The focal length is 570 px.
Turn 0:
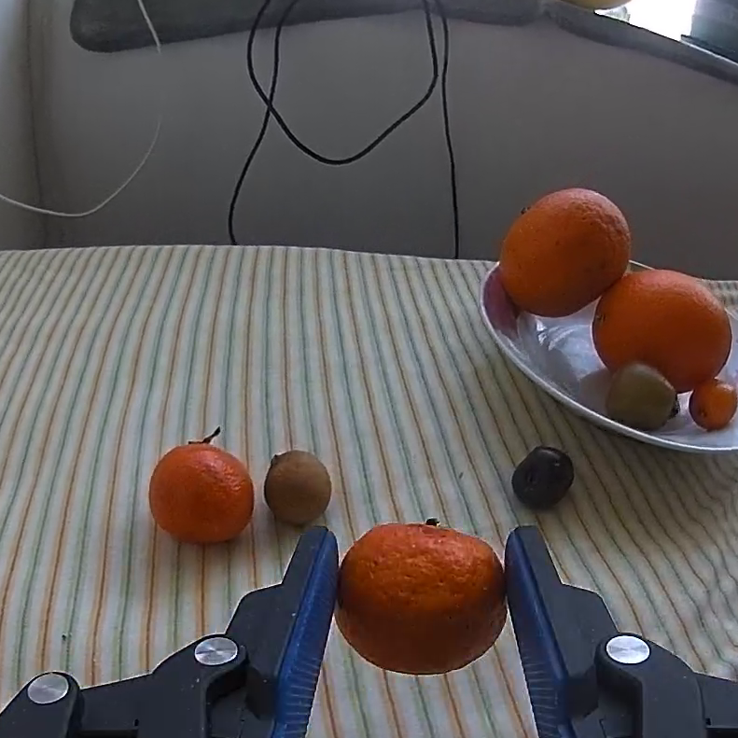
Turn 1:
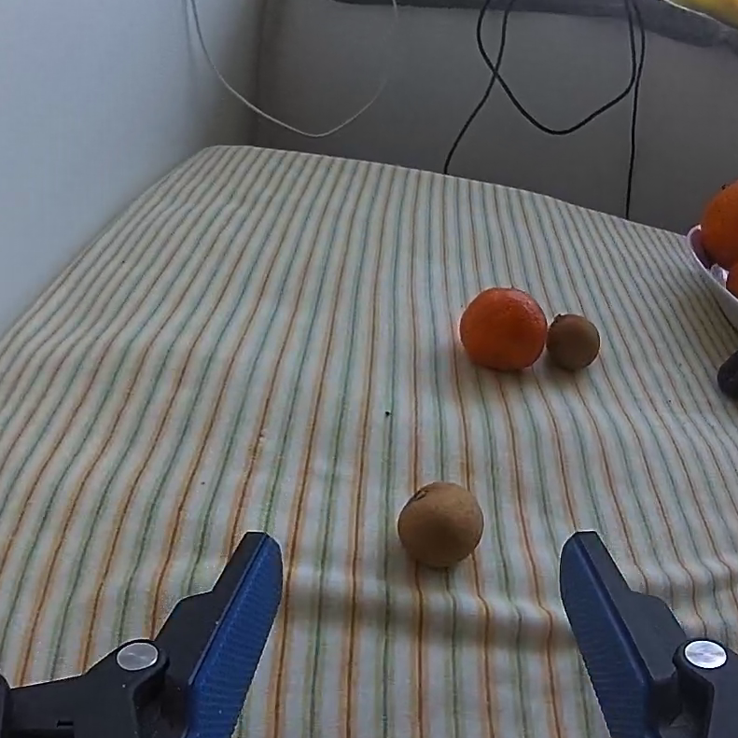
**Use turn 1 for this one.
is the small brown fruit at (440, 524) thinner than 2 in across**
Yes

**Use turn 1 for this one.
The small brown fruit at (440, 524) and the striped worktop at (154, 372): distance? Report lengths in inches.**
Roughly 5.1 in.

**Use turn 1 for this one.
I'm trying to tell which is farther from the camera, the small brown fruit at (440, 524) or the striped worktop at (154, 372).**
the striped worktop

